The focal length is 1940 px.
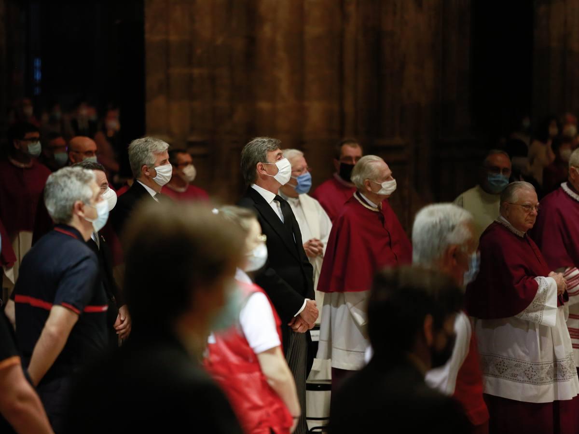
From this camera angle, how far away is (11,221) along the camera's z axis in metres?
16.0

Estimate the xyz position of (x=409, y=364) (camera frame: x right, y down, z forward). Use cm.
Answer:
(31, 38, 499)

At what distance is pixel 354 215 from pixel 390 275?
7063mm

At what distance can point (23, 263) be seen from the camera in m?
7.76

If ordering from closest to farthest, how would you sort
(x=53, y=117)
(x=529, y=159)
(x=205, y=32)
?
(x=205, y=32), (x=529, y=159), (x=53, y=117)

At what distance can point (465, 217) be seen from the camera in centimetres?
796

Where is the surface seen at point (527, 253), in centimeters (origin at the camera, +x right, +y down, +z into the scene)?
(142, 22, 1160)

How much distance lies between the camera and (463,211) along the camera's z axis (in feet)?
26.2

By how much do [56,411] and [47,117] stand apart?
2949cm

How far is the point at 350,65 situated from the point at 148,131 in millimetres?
2194

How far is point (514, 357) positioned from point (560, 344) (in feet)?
1.04

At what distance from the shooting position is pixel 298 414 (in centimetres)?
732

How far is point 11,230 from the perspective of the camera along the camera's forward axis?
15.8 metres

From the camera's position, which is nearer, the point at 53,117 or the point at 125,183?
the point at 125,183

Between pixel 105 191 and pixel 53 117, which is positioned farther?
pixel 53 117

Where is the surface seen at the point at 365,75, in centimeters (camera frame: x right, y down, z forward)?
(78, -145, 1983)

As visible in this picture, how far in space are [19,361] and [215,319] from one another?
54.2 inches

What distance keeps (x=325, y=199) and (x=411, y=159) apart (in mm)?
4045

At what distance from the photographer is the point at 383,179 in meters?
12.4

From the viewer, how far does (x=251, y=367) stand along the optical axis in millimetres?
7140

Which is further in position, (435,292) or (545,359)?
(545,359)

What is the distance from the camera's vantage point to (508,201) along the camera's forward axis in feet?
37.9

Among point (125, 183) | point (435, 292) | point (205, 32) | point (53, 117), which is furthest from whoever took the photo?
point (53, 117)
